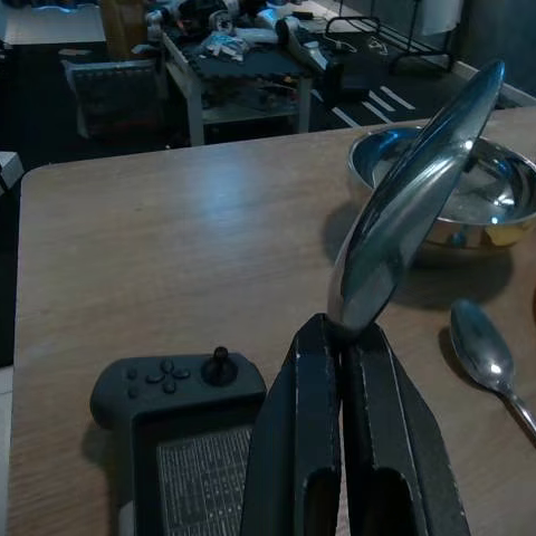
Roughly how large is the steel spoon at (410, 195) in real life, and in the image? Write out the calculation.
Actual size ≈ 6.2 cm
Edges: (334, 323), (487, 66)
Size in the image = √((487 − 334)² + (323 − 66)²) = 299 px
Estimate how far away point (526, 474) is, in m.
0.251
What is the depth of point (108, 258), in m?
0.369
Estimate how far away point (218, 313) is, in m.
0.329
